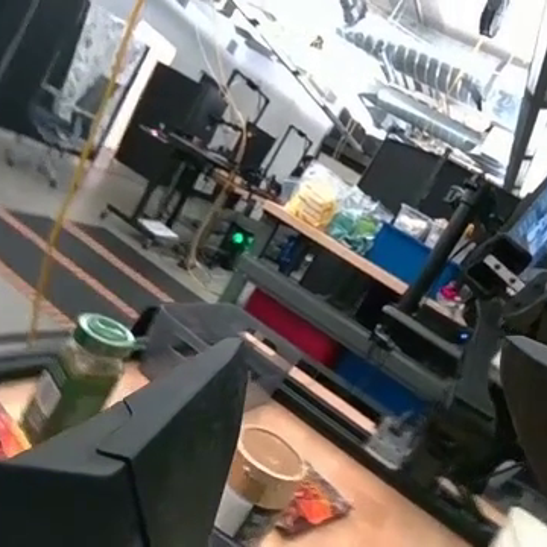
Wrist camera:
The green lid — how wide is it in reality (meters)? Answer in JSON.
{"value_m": 0.046}
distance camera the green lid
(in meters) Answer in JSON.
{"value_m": 0.379}
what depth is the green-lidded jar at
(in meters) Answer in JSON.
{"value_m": 0.372}
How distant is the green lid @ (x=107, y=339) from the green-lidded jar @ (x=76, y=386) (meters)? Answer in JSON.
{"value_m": 0.041}
